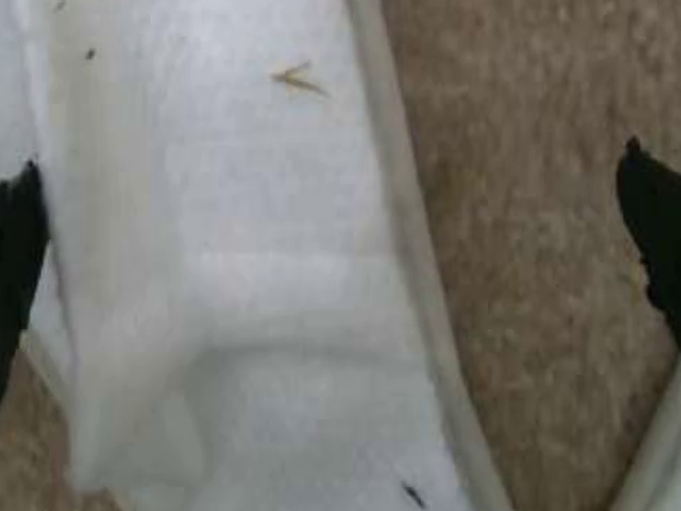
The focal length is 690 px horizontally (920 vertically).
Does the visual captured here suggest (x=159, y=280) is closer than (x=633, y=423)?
Yes

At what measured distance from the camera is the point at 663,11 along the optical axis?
14.9 cm

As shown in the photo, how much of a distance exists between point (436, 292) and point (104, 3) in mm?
90

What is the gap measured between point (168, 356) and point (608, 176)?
10.3cm

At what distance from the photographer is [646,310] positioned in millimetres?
168

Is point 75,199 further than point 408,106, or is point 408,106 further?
point 408,106

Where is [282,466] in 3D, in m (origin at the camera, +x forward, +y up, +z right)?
(0.171, -0.039, -0.015)

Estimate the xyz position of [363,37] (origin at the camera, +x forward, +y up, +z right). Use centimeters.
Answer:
(14.6, 3.5, 0.5)

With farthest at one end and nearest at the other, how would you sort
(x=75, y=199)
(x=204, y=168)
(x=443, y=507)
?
(x=443, y=507), (x=204, y=168), (x=75, y=199)

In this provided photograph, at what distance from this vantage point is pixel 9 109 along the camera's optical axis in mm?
145

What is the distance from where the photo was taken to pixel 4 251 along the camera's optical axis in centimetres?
10.1

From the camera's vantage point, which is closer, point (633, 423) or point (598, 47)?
point (598, 47)

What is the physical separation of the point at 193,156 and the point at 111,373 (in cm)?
3.7

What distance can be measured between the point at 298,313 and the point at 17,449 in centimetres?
9.6

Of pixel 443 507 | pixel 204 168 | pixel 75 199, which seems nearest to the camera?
pixel 75 199

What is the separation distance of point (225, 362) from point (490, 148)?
0.233 feet

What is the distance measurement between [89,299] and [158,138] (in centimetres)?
2.9

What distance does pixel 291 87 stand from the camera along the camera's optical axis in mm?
143

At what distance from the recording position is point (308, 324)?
0.511ft

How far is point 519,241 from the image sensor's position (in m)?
0.166

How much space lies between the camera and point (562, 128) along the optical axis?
15.8 centimetres

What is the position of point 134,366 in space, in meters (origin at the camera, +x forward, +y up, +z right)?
(0.138, -0.017, -0.042)

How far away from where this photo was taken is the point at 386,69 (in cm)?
15.1
